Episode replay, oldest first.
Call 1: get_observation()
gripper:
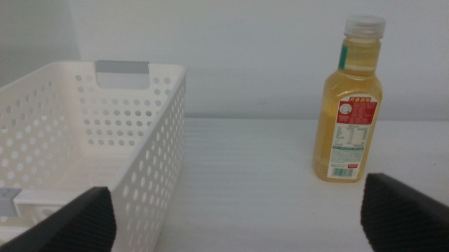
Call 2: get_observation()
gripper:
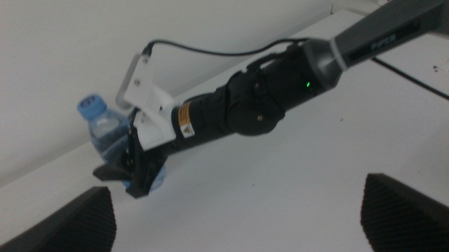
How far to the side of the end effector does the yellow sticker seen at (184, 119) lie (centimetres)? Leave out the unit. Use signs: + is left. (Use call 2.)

5.2

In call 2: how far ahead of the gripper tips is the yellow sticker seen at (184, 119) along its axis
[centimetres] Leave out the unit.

25.6

